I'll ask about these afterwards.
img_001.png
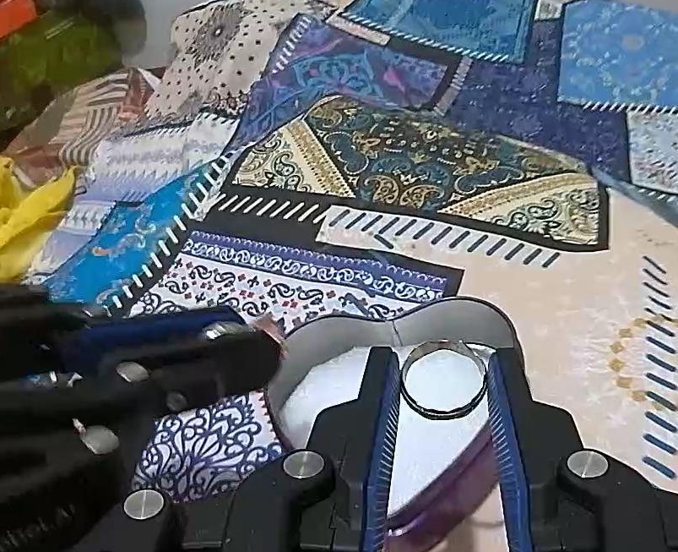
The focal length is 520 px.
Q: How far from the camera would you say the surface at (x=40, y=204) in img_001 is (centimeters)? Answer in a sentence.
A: From the look of it, the surface at (x=40, y=204) in img_001 is 59.9 centimeters from the camera.
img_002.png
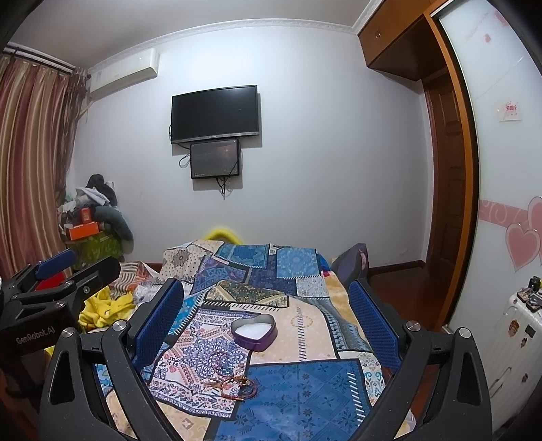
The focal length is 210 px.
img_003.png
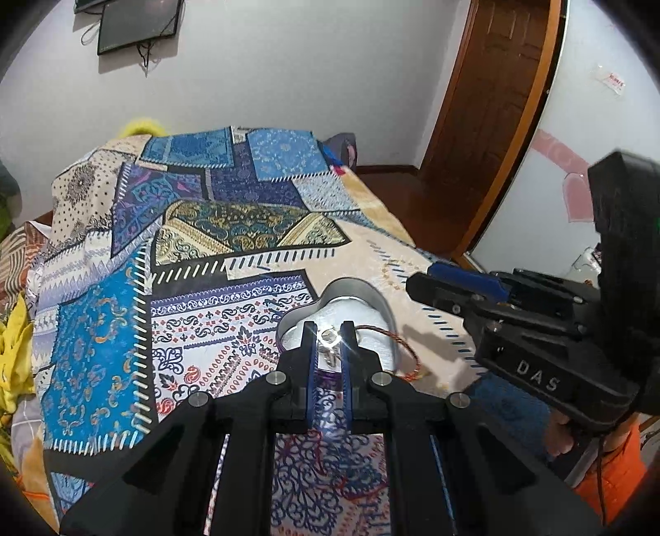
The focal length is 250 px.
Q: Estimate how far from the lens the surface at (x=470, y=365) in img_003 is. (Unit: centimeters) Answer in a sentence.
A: The surface at (x=470, y=365) in img_003 sits 19.7 centimeters from the camera.
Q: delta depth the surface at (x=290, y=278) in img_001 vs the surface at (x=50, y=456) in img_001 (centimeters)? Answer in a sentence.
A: How much farther the surface at (x=290, y=278) in img_001 is than the surface at (x=50, y=456) in img_001 from the camera: 20.1 centimeters.
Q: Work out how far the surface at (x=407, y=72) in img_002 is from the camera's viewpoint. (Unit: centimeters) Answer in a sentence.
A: From the look of it, the surface at (x=407, y=72) in img_002 is 135.4 centimeters from the camera.
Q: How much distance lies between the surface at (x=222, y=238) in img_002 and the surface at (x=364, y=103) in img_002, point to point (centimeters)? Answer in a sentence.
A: As the crow flies, the surface at (x=222, y=238) in img_002 to the surface at (x=364, y=103) in img_002 is 173.1 centimeters.
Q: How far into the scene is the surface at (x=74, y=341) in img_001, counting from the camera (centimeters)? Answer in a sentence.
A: The distance between the lens and the surface at (x=74, y=341) in img_001 is 13.0 centimeters.
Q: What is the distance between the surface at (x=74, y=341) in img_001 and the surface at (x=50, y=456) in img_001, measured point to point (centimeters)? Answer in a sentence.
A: The distance separating the surface at (x=74, y=341) in img_001 and the surface at (x=50, y=456) in img_001 is roughly 5.4 centimeters.
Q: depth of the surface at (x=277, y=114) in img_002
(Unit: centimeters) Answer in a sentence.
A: The photo places the surface at (x=277, y=114) in img_002 at a depth of 155.0 centimeters.
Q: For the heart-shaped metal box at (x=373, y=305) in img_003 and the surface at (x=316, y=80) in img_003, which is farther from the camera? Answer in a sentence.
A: Of the pair the heart-shaped metal box at (x=373, y=305) in img_003 and the surface at (x=316, y=80) in img_003, the one farther out is the surface at (x=316, y=80) in img_003.
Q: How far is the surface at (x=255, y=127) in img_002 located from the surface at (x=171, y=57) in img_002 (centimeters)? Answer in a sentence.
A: The distance of the surface at (x=255, y=127) in img_002 from the surface at (x=171, y=57) in img_002 is about 117.7 centimeters.
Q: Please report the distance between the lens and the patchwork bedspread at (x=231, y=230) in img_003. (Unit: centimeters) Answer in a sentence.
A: The patchwork bedspread at (x=231, y=230) in img_003 appears at a camera distance of 27.8 centimeters.
